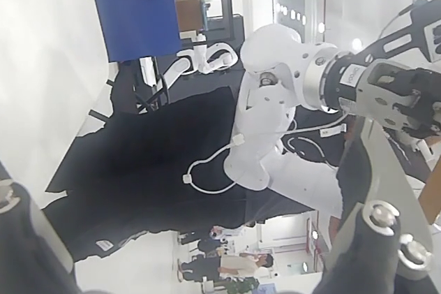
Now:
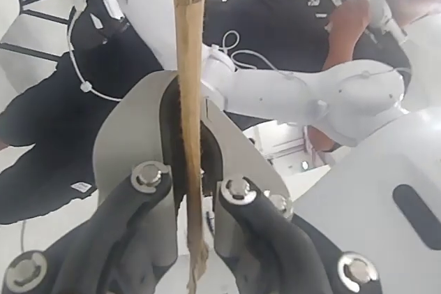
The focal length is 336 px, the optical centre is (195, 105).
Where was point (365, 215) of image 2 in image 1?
out of view
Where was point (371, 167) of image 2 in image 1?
hidden
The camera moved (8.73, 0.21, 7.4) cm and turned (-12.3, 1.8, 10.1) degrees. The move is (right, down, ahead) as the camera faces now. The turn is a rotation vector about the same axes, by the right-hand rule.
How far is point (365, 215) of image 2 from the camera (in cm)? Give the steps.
Same point in image 1: out of view, so can't triangulate
Depth ≈ 35.1 cm
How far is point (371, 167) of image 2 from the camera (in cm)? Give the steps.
Same point in image 1: hidden, so can't triangulate
Depth ≈ 37.9 cm
